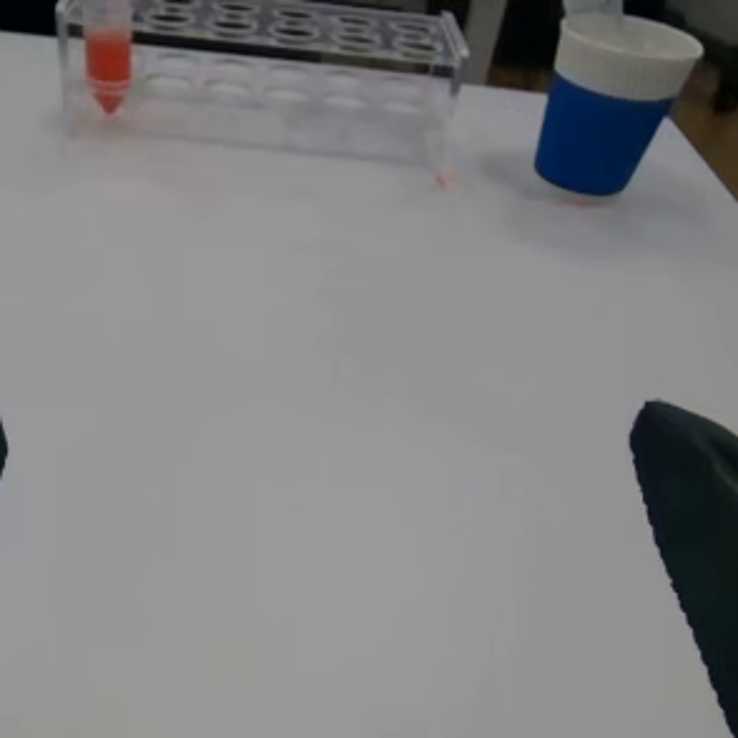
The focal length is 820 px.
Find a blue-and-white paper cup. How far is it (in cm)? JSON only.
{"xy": [623, 64], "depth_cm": 43.4}
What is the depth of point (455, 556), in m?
0.288
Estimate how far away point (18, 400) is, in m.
0.325
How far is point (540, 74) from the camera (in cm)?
284.9
